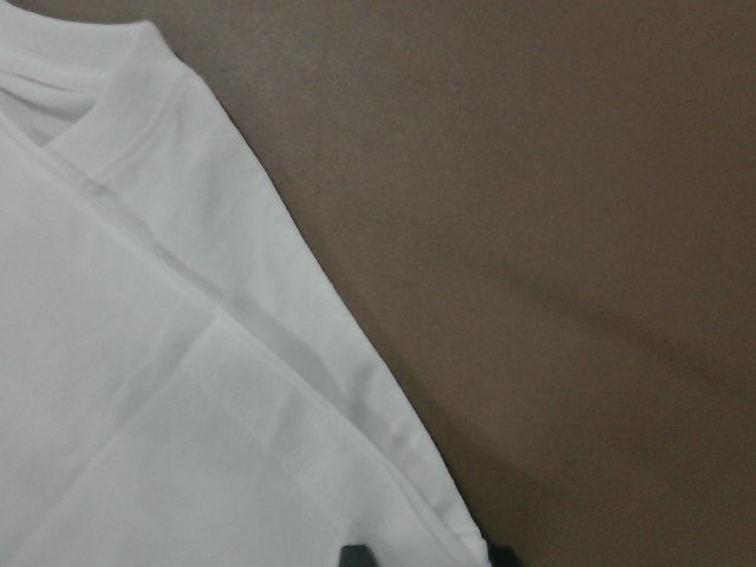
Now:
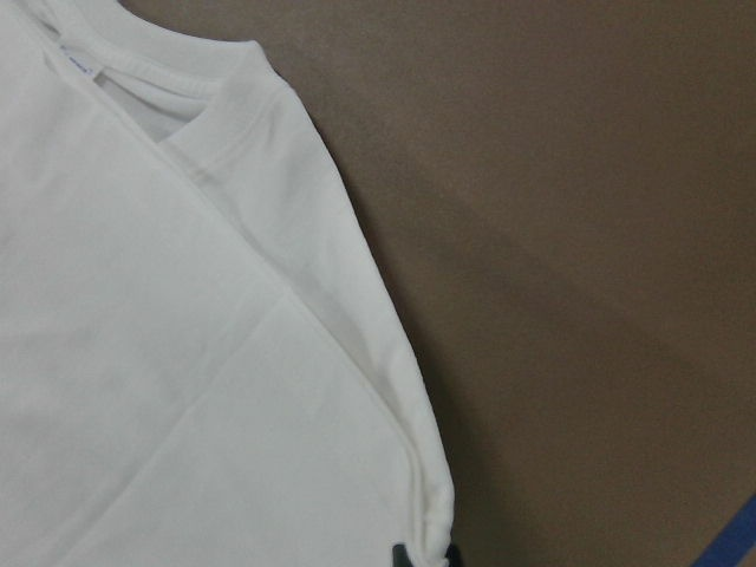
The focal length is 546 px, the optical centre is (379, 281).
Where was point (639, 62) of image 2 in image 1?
[715, 61]
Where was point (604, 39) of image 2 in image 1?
[667, 35]
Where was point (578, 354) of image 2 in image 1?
[664, 444]
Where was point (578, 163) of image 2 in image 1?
[645, 189]
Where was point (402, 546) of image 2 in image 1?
out of view
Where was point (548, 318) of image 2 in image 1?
[620, 394]
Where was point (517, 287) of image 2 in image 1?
[576, 353]
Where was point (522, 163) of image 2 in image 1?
[572, 191]
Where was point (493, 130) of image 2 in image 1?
[531, 150]
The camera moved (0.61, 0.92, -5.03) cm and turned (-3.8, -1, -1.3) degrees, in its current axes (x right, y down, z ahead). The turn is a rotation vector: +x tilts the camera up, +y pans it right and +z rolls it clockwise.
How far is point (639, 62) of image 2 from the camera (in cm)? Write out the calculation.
Same point in image 1: (715, 61)
Lens distortion: small
Without the rotation = (715, 61) rotated by (3.8, 1, 1.3) degrees = (744, 23)
Disparity in x = 744 - 639 = 105 px
Pixels from centre = 744 - 379 = 365 px
Depth = (focal length × move right - pixels from centre × move ahead) / disparity = (546 × 0.61 - 365 × (-5.03)) / 105 = (333.06 - (-1835.95)) / 105 = 2169.01 / 105 = 20.7 cm
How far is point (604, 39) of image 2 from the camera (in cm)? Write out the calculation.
Same point in image 1: (667, 35)
Lens distortion: small
Without the rotation = (667, 35) rotated by (3.8, 1, 1.3) degrees = (695, -6)
Disparity in x = 695 - 604 = 91 px
Pixels from centre = 695 - 379 = 316 px
Depth = (focal length × move right - pixels from centre × move ahead) / disparity = (546 × 0.61 - 316 × (-5.03)) / 91 = (333.06 - (-1589.48)) / 91 = 1922.54 / 91 = 21.1 cm
